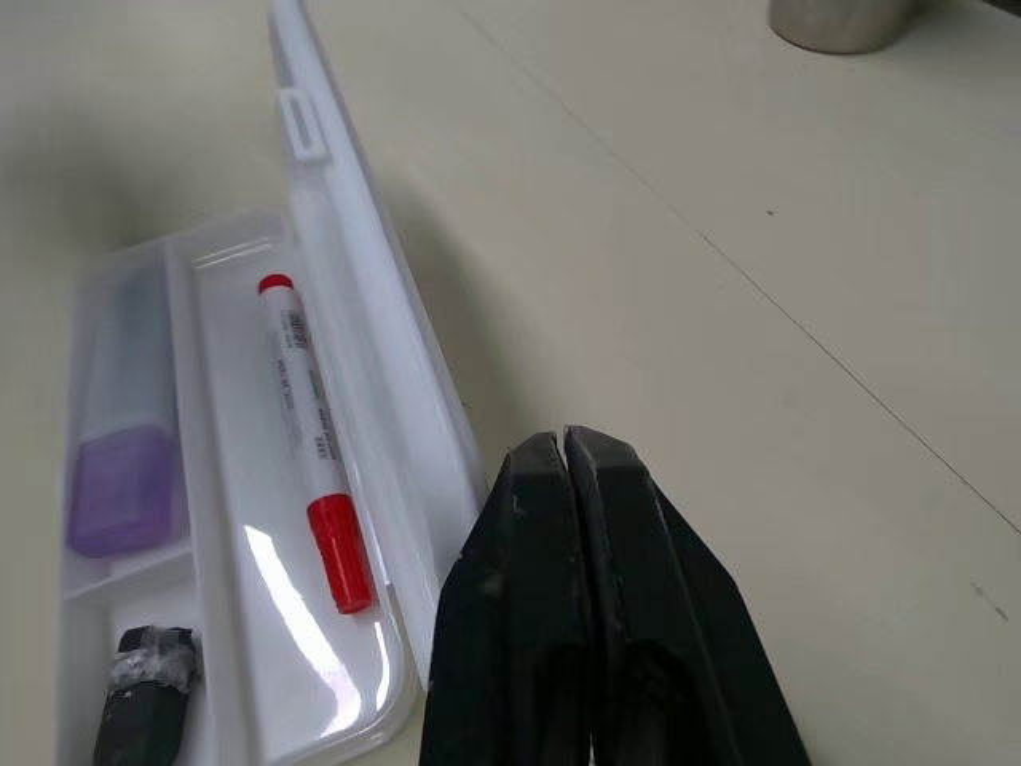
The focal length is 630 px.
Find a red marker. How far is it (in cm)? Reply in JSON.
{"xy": [313, 442], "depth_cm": 18.7}
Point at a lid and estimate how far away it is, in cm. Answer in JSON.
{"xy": [412, 461], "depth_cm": 9.7}
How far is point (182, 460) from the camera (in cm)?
19.7
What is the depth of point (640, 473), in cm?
7.6
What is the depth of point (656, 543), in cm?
6.7
